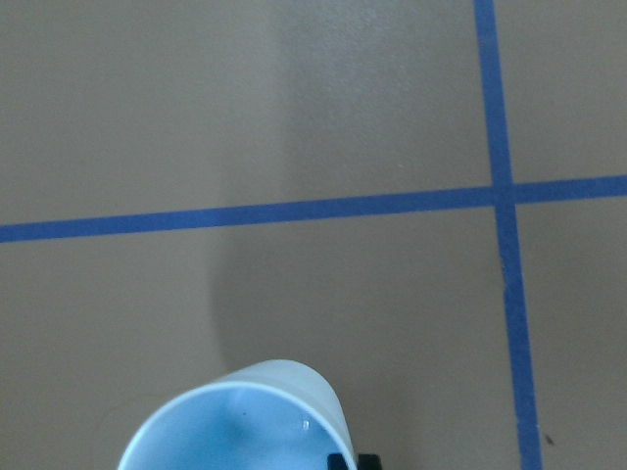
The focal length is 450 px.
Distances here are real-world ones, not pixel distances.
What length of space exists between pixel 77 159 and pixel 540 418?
0.276 metres

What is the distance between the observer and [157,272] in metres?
0.243

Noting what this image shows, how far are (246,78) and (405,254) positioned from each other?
4.94 inches

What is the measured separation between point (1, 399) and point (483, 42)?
32.3 cm

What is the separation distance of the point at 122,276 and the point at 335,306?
0.117 m

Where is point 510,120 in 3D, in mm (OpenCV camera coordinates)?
(99, -56, 226)

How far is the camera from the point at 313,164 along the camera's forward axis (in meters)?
0.237

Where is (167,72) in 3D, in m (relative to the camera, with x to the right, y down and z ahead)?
(-0.081, -0.088, 0.248)

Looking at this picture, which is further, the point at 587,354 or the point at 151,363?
the point at 151,363

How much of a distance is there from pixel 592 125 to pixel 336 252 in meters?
0.140

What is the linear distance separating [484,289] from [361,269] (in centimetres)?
6.1

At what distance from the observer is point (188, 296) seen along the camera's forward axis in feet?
0.790

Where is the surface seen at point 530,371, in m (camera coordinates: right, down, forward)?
(0.105, 0.067, 0.219)

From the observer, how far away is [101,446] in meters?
0.242

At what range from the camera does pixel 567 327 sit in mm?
218

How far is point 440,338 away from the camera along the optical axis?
0.737 ft

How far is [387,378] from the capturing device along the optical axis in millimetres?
227

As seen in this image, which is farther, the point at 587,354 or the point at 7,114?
the point at 7,114

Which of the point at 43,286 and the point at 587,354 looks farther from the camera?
the point at 43,286

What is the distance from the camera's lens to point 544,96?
225mm

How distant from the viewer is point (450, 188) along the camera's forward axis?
22.8cm
